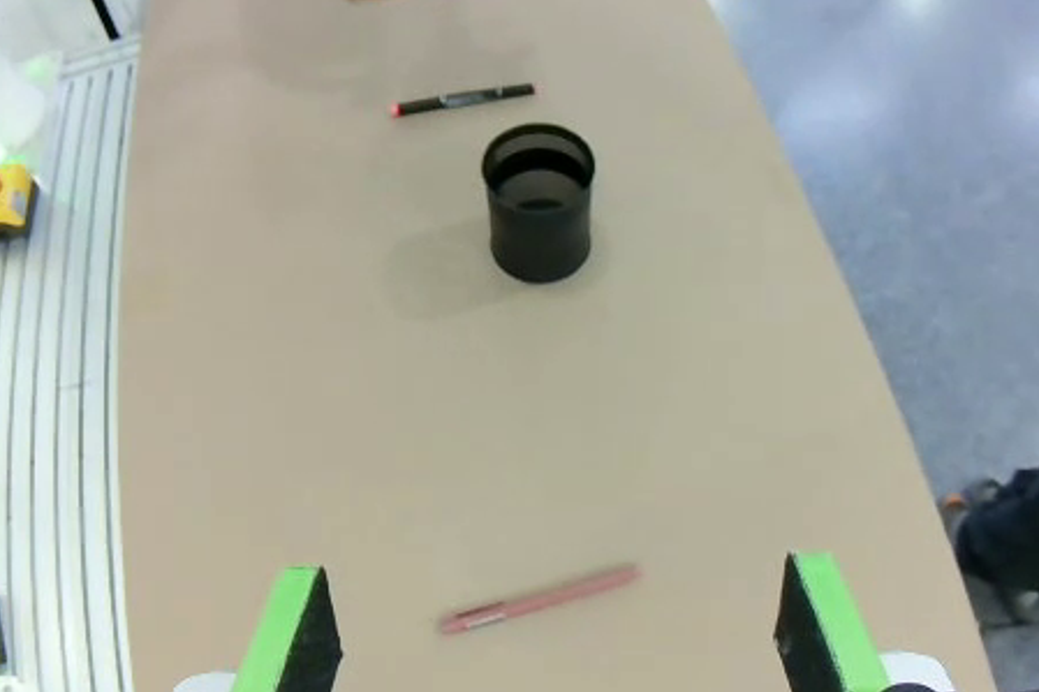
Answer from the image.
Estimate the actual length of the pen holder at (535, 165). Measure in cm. 12.2 centimeters
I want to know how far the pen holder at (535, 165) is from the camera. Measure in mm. 629 millimeters
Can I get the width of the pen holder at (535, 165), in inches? 2.8 inches
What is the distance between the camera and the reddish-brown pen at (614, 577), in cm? 55.7 centimeters
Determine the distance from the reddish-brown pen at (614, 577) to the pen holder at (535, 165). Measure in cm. 30.7 centimeters
